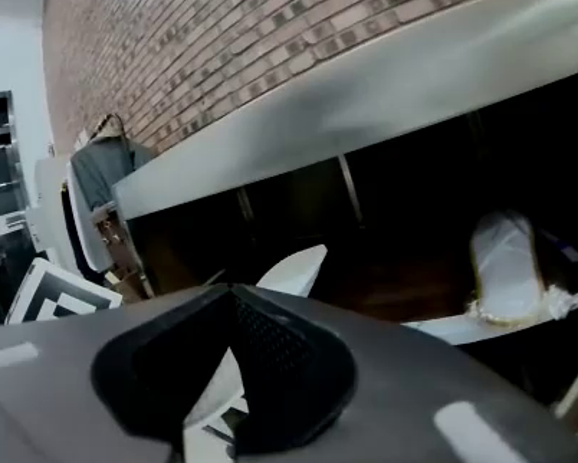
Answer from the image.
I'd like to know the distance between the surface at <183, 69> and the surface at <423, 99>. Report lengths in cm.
99.1 cm.

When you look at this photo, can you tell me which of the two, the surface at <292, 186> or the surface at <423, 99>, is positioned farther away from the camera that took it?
The surface at <292, 186>.

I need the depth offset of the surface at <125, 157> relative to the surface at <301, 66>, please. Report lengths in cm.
16.2 cm.

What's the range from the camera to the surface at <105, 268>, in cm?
67.5 cm.

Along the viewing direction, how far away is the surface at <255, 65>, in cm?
61.2 cm.

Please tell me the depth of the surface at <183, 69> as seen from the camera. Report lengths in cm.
69.9 cm.

